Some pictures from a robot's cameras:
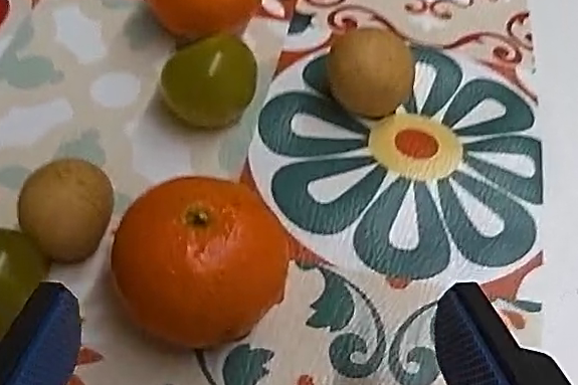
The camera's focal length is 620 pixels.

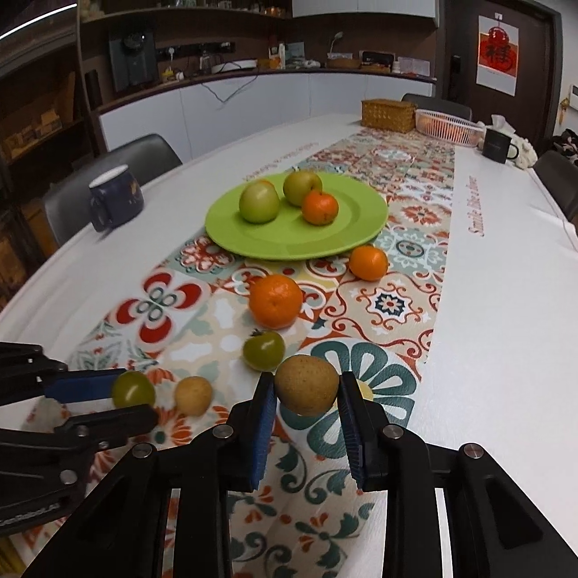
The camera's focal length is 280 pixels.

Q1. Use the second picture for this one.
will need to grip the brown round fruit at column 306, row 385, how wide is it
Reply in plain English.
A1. Edge to edge, the brown round fruit at column 306, row 385 spans 25 mm.

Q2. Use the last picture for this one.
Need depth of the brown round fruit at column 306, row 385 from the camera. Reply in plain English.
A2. The brown round fruit at column 306, row 385 sits 100 mm from the camera.

